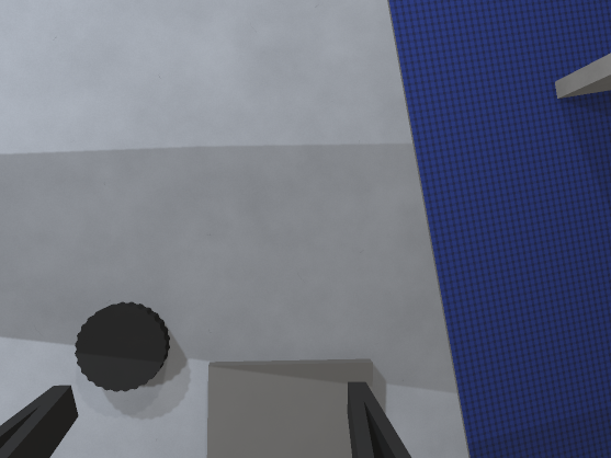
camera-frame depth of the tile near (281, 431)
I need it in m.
0.272 metres
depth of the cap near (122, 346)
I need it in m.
0.258 metres
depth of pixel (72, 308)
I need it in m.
0.266 metres
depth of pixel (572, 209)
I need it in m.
1.192 metres
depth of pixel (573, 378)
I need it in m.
1.185 metres
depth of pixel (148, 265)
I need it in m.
0.272 metres
